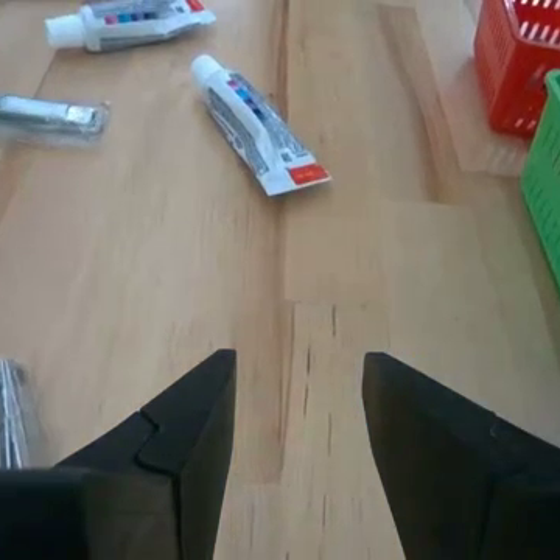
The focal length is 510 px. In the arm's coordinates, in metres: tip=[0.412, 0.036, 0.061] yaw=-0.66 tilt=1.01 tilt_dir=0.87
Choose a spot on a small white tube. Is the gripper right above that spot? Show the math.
Small white tube: at (282, 162)
Where the gripper would land: (277, 473)
Error right in the picture ≈ 0.003 m
Error up in the picture ≈ 0.139 m
Picture right, in the arm's axes = (cos(yaw), sin(yaw)) = (cos(-0.66), sin(-0.66)) = (0.790, -0.613)
Picture up, in the arm's axes = (-sin(yaw), cos(yaw)) = (0.613, 0.790)
Move = error right * picture right + error up * picture up = 0.003 * (0.790, -0.613) + 0.139 * (0.613, 0.790) = (0.088, 0.108) m
New position = tip + move = (0.412, 0.036) + (0.088, 0.108) = (0.500, 0.144) m
Distance to move = sqrt(0.088^2 + 0.108^2) = 0.139 m
Lined up (within 0.02 m)? 0.139 >= 0.02, so no
